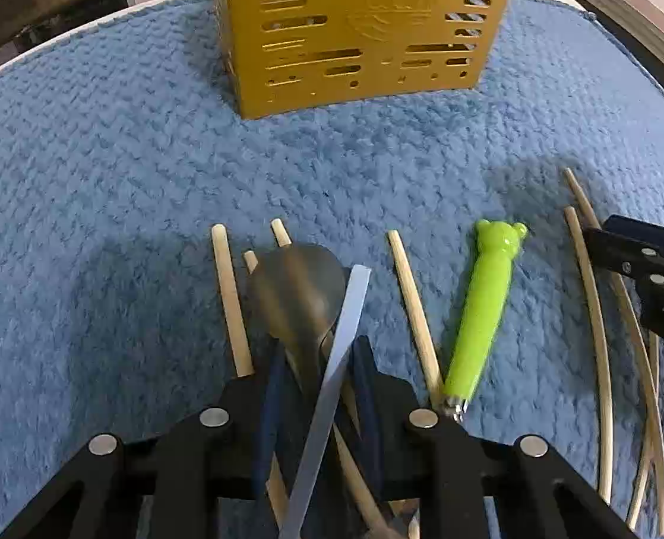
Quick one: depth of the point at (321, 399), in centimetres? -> 11.3 cm
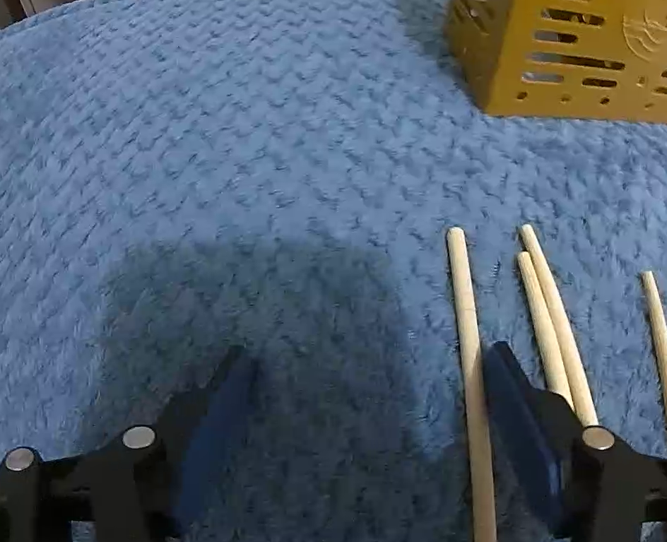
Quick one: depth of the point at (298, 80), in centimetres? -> 18.7 cm
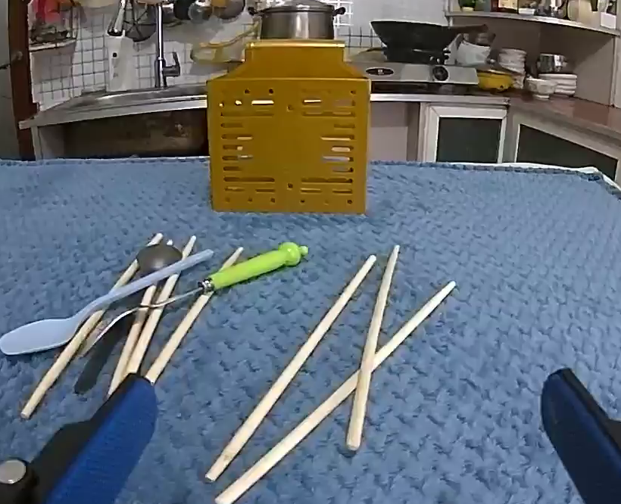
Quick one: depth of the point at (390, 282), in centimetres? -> 32.0 cm
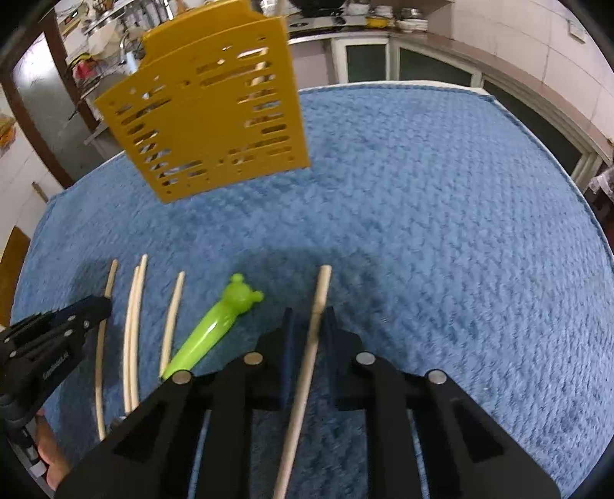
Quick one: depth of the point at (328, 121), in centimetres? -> 23.3 cm
